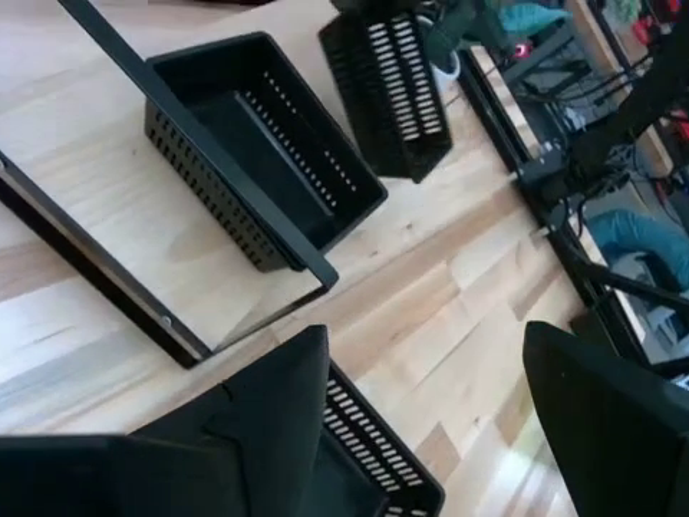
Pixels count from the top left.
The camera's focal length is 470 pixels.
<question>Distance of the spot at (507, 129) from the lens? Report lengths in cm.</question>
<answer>79.7 centimeters</answer>
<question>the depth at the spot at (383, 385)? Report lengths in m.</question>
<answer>0.441 meters</answer>
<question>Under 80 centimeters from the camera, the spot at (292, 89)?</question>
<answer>Yes</answer>
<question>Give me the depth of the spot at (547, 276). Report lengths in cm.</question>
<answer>72.8 centimeters</answer>
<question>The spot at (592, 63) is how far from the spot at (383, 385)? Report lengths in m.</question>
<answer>1.813 meters</answer>
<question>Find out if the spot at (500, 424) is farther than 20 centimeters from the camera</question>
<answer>Yes</answer>
